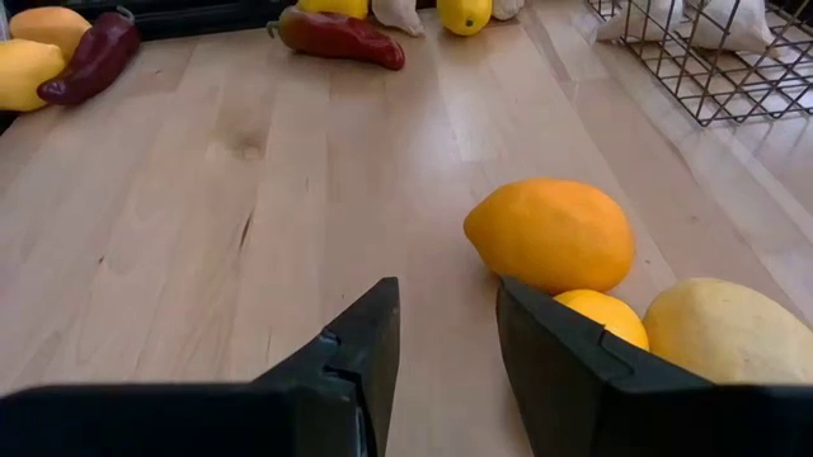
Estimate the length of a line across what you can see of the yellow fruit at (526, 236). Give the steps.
Real span ≈ 7.4 cm
Edge pixels: (468, 236), (631, 236)
Span in pixels = 631 - 468 = 163 px
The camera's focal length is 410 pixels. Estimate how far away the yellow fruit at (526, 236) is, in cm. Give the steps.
Distance from the camera = focal length * real span / span in pixels = 410 * 7.4 / 163 = 18.6 cm
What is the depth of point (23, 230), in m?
0.270
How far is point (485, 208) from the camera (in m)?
0.201
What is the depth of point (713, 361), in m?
0.143
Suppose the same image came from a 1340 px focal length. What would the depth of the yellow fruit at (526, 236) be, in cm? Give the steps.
Distance from the camera = focal length * real span / span in pixels = 1340 * 7.4 / 163 = 60.8 cm
